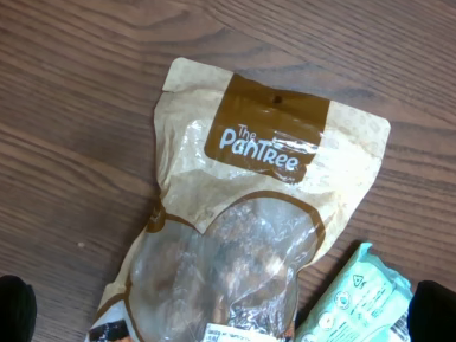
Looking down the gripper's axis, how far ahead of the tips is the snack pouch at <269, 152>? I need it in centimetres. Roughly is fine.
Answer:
16 cm
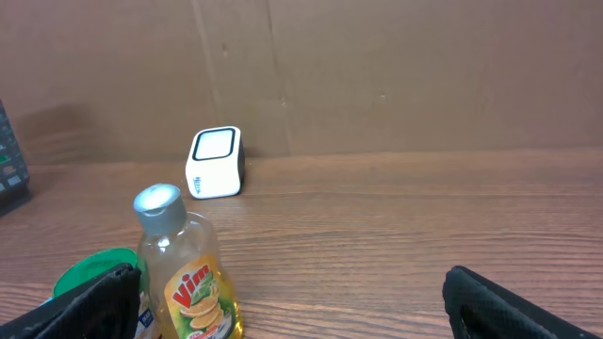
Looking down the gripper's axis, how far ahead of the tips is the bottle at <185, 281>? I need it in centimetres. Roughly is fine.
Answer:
9 cm
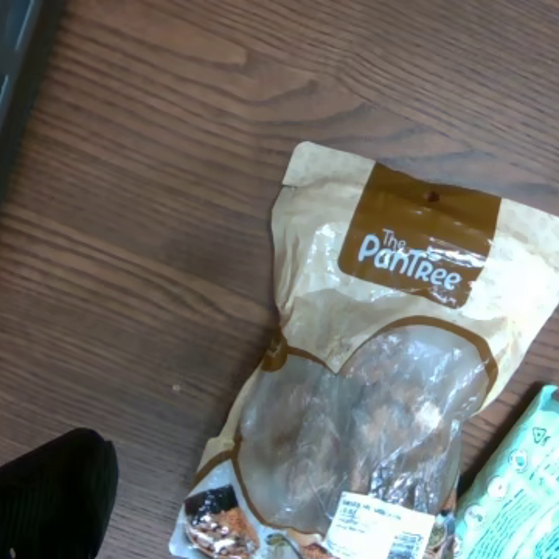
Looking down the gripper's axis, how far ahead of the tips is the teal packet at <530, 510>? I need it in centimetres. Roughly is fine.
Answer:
12 cm
